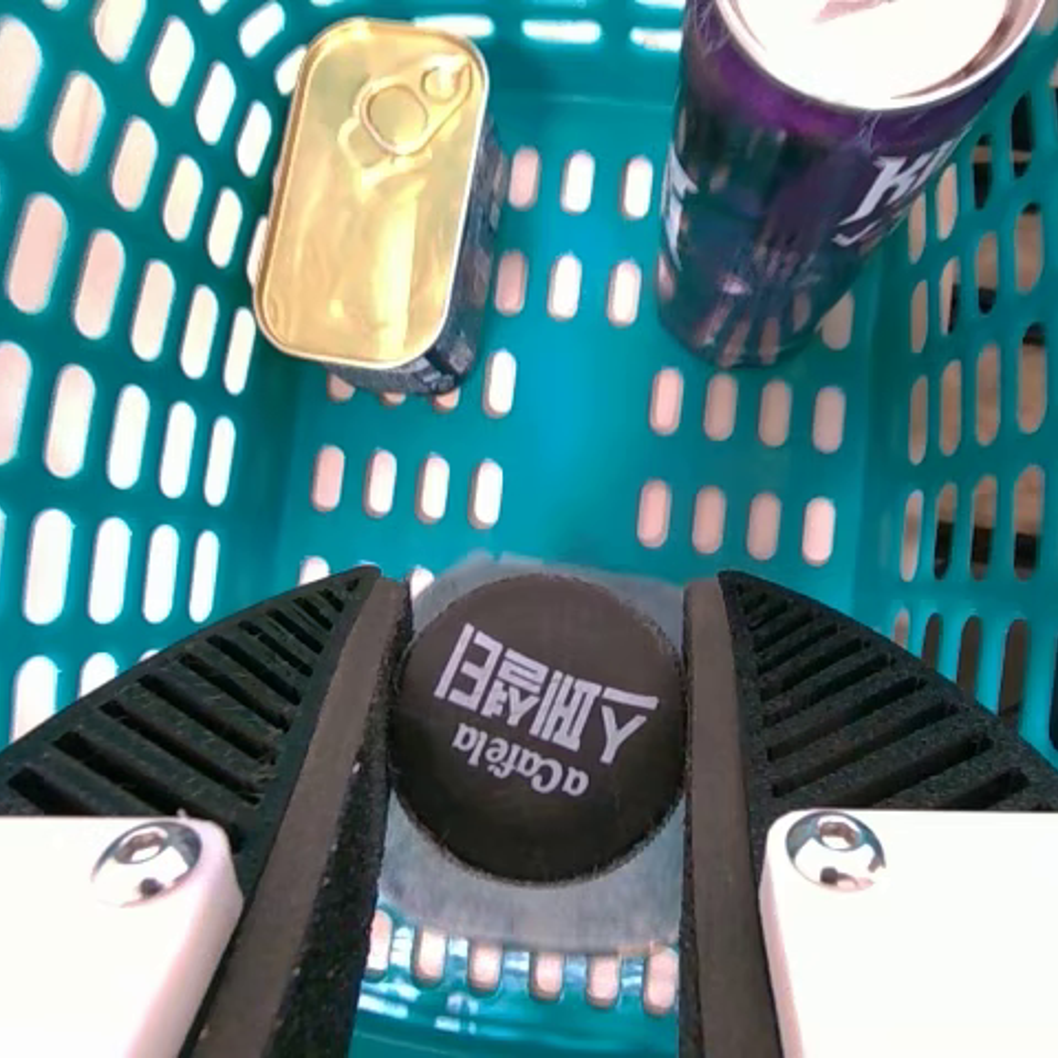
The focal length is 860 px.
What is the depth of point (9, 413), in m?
0.183
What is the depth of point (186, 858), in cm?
6.4
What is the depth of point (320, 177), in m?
0.247
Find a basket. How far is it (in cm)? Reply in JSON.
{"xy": [1021, 463], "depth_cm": 19.3}
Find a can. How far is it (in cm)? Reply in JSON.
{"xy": [391, 175], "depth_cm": 24.6}
